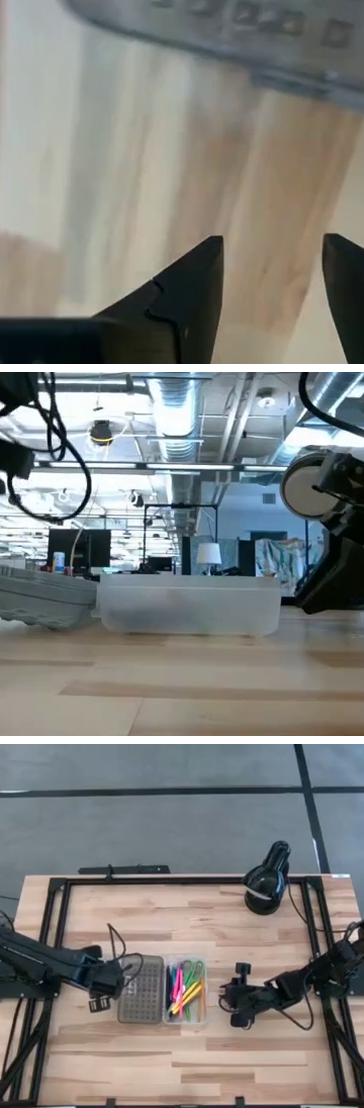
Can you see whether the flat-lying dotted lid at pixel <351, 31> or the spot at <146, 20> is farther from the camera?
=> the spot at <146, 20>
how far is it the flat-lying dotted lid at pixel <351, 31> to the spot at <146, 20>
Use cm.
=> around 8.8 cm
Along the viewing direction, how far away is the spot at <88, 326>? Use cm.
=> around 3.7 cm
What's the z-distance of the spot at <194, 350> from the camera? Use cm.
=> around 7.0 cm
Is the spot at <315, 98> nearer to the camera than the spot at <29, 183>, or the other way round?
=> the spot at <315, 98>
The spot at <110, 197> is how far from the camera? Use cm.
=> around 19.0 cm
